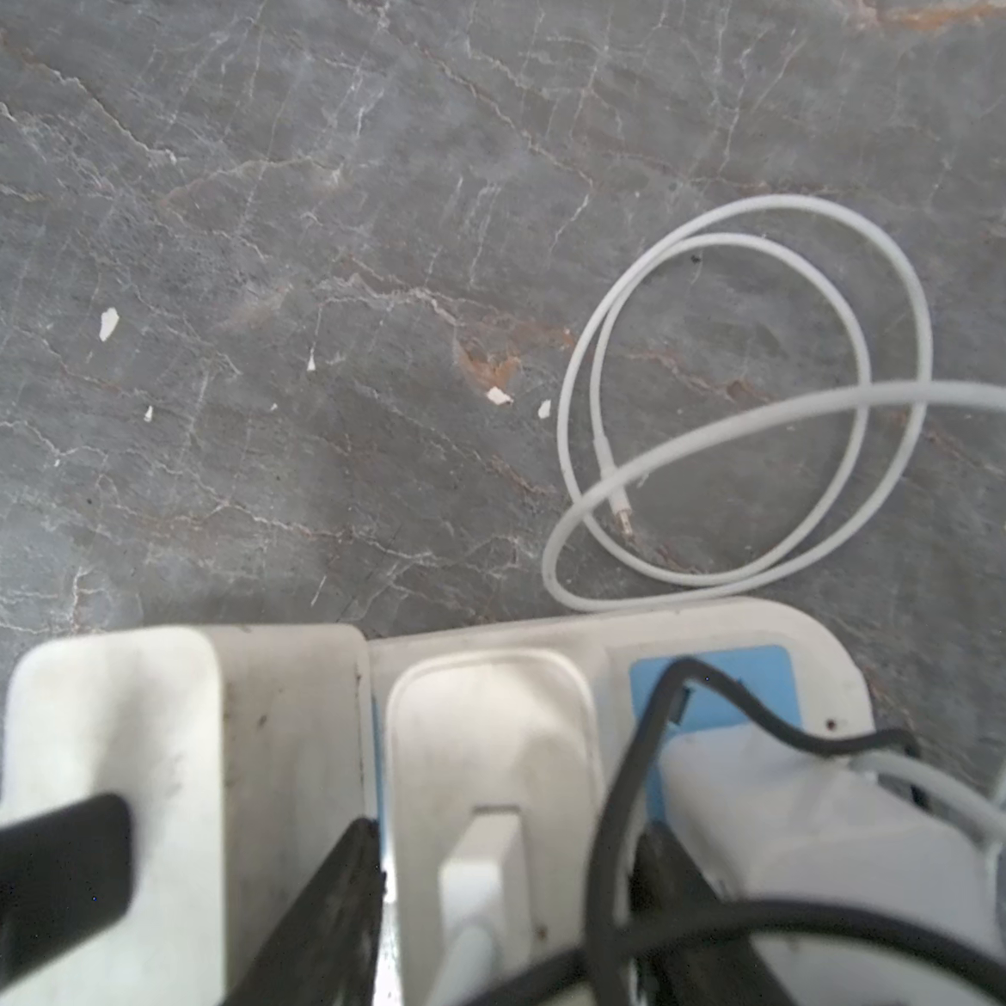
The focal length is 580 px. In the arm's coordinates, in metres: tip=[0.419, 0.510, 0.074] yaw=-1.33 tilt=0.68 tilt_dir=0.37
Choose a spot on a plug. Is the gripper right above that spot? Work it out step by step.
Plug: at (487, 742)
Where the gripper would land: (503, 844)
Error right in the image: about 0.001 m
Error up in the image: about 0.019 m
Image right, in the arm's axes = (cos(yaw), sin(yaw)) = (cos(-1.33), sin(-1.33)) = (0.238, -0.971)
Image up, in the arm's axes = (-sin(yaw), cos(yaw)) = (0.971, 0.238)
Move = error right * image right + error up * image up = 0.001 * (0.238, -0.971) + 0.019 * (0.971, 0.238) = (0.019, 0.004) m
Target = tip + move = (0.419, 0.510) + (0.019, 0.004) = (0.438, 0.514) m
Distance to move = sqrt(0.019^2 + 0.004^2) = 0.019 m
Lined up (within 0.02 m)? 0.019 < 0.02, so yes
